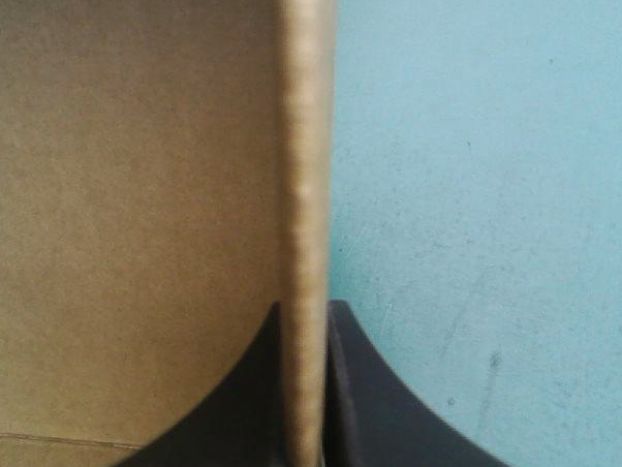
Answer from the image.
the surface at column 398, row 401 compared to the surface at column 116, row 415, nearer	the surface at column 398, row 401
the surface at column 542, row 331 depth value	0.336 m
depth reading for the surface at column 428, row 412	0.077 m
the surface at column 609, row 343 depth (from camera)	0.332 m
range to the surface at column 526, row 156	0.358 m
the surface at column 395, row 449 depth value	0.067 m
